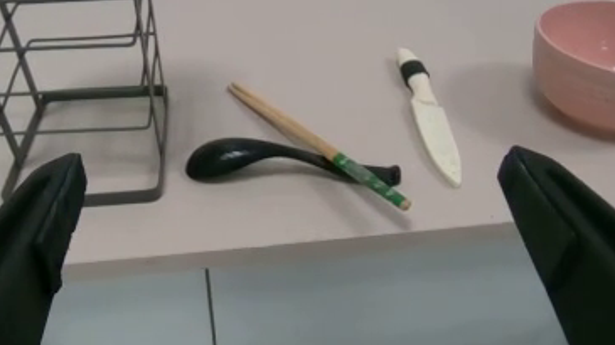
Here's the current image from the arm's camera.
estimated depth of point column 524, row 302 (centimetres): 49
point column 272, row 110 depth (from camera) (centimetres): 48
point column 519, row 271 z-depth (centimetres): 45
